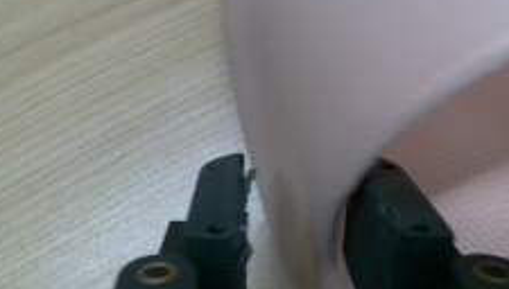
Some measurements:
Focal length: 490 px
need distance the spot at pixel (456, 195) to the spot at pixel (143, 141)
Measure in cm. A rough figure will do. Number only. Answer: 9
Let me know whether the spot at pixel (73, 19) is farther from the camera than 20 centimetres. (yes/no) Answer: no
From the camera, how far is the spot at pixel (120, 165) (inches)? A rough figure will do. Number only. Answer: 6
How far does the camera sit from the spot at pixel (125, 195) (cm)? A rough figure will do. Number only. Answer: 15
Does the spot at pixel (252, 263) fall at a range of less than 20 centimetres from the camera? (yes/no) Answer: yes
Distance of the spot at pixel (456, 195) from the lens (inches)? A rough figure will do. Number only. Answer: 5
